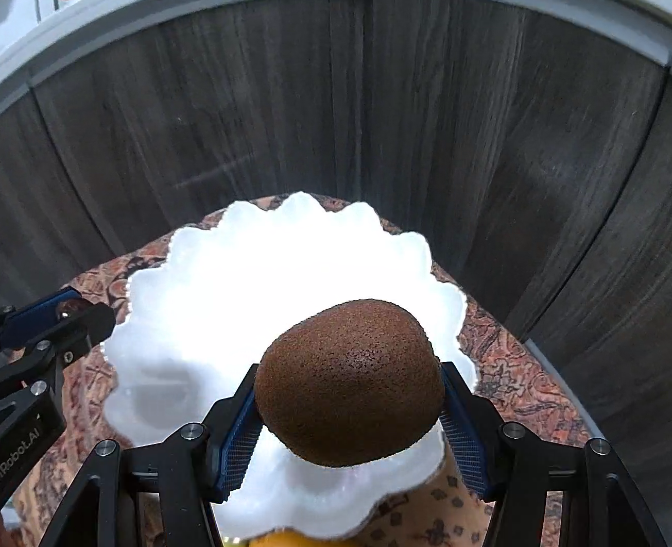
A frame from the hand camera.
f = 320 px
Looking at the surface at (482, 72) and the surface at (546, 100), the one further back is the surface at (482, 72).
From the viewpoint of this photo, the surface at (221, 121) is 0.375 meters away.
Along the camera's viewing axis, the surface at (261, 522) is 0.139 meters out.
